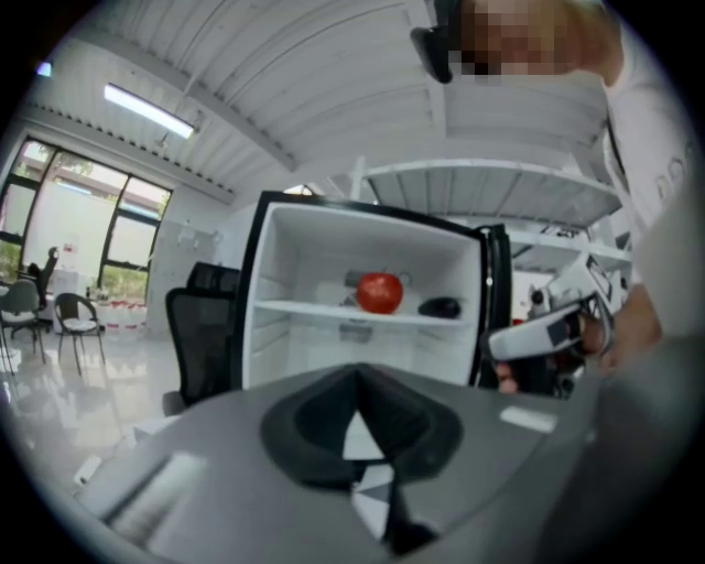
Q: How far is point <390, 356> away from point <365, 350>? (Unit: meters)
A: 0.073
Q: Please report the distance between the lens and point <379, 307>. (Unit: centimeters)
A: 25.5
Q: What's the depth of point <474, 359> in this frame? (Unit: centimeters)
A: 24.1
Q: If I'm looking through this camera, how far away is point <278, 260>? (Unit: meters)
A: 0.287
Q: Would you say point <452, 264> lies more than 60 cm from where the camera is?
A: No.
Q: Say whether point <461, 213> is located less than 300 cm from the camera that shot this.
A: Yes.
